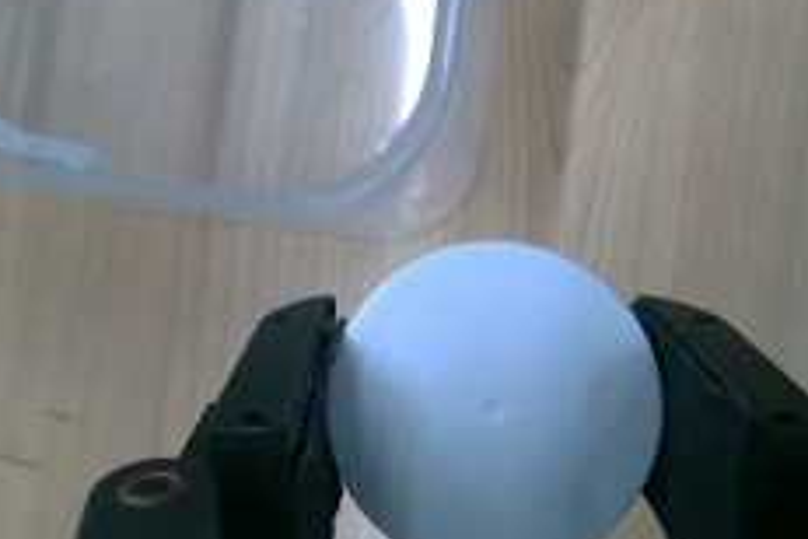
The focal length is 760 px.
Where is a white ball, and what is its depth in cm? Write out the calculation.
Position in the image: (494, 393)
Endpoints: (330, 407), (659, 407)
Apparent size = 659 − 330 = 329 px
Real size ≈ 3.9 cm
Depth = focal length × real size ÷ apparent size = 760 × 3.9 ÷ 329 = 9.0 cm
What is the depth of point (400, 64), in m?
0.260
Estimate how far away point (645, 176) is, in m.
0.244
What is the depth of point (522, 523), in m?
0.088
